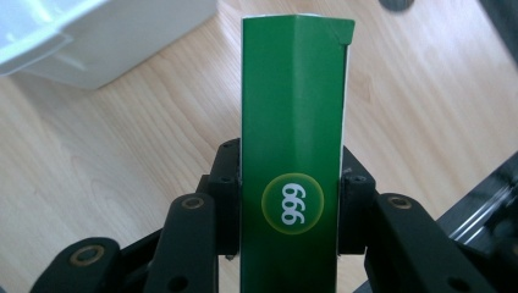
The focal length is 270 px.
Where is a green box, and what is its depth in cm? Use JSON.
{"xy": [296, 45], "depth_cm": 7.2}
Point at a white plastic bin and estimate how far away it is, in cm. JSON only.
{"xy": [75, 42], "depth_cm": 15.8}
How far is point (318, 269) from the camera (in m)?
0.08
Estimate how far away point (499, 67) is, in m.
0.33
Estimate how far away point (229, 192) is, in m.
0.08
